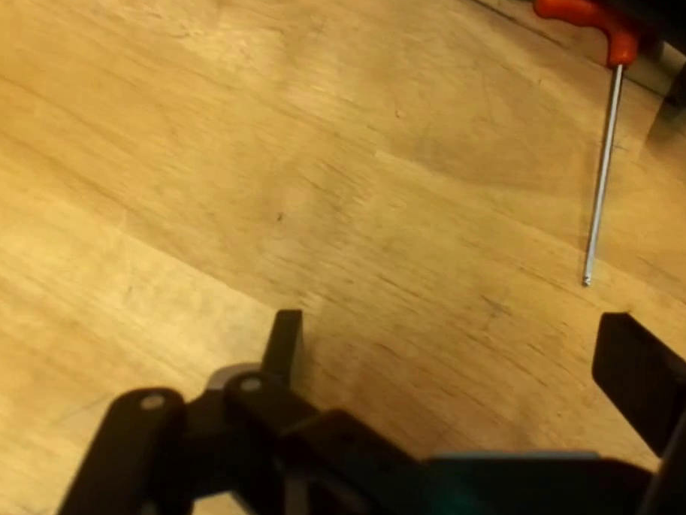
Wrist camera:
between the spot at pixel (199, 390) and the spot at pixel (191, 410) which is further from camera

Depth comparison of the spot at pixel (199, 390) and the spot at pixel (191, 410): the farther is the spot at pixel (199, 390).

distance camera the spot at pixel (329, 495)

The range from the camera to the spot at pixel (329, 495) is 0.094 meters.

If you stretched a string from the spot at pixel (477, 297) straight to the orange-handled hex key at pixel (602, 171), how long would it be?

Between the spot at pixel (477, 297) and the orange-handled hex key at pixel (602, 171), the distance is 0.074 meters.

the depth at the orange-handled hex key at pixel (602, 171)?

The orange-handled hex key at pixel (602, 171) has a depth from the camera of 0.224 meters.

